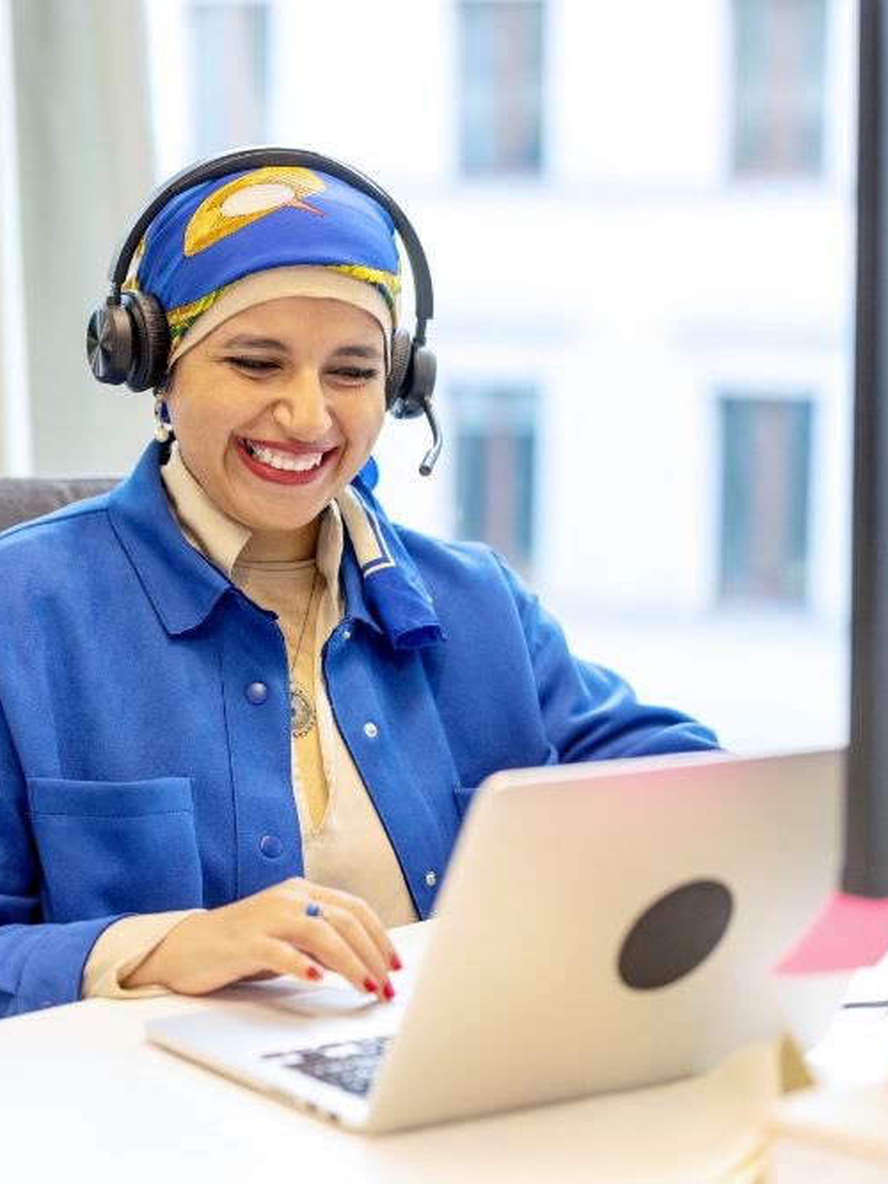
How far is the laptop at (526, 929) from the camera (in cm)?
81.3
